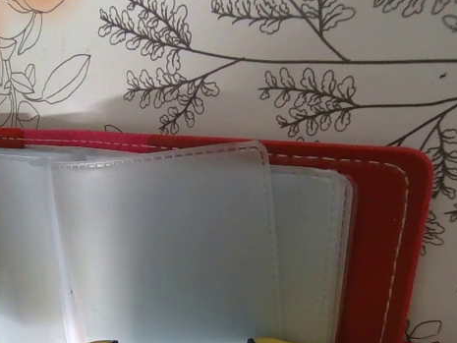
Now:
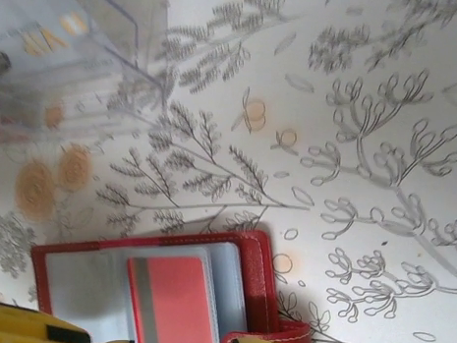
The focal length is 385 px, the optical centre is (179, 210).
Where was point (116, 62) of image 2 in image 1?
out of view
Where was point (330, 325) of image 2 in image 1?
out of view
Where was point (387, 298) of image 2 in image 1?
out of view
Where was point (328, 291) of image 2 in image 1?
out of view
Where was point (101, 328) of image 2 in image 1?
[109, 316]
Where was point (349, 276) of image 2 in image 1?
out of view
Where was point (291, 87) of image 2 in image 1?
out of view
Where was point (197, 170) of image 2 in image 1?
out of view
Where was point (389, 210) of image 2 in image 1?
out of view
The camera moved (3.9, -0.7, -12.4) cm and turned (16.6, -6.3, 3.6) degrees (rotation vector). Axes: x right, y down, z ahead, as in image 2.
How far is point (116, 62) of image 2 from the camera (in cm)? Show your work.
Match in image 1: out of view, so can't triangulate
Depth by eye ~ 17.2 cm
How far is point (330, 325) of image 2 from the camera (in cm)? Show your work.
Match in image 1: out of view, so can't triangulate
Depth by eye ~ 16.0 cm
